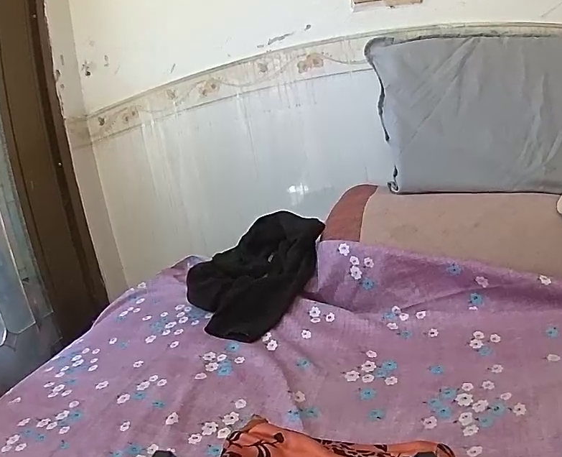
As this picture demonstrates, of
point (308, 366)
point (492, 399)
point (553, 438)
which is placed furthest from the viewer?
point (308, 366)

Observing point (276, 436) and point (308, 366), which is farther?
point (308, 366)

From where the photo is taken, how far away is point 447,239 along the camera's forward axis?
0.775 meters

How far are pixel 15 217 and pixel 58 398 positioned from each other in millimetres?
700

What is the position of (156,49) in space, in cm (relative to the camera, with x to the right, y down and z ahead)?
(-36.6, -55.6, 122.4)

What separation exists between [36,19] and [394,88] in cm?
114.1

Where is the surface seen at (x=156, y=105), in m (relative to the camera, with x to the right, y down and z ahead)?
(-0.366, -0.383, 1.266)

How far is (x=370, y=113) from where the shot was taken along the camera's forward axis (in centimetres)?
103.9

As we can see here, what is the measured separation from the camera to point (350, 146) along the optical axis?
108.0 cm

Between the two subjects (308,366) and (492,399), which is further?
(308,366)

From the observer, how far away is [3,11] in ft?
3.525

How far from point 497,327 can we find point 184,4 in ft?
3.779

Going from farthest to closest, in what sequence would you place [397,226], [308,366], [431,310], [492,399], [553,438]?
[397,226] > [431,310] > [308,366] > [492,399] > [553,438]

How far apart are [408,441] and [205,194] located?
0.975m

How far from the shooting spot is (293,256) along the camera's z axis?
36.07 inches

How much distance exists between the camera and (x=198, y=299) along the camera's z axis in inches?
34.00

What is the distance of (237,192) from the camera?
1.239 meters

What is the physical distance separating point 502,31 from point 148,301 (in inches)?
41.02

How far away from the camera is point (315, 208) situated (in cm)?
115.8

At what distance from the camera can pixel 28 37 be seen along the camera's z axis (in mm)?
1173

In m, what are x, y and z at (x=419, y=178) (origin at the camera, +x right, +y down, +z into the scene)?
(0.288, -0.114, 0.902)

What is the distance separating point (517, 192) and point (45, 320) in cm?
129.6

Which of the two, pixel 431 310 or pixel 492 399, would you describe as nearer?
pixel 492 399
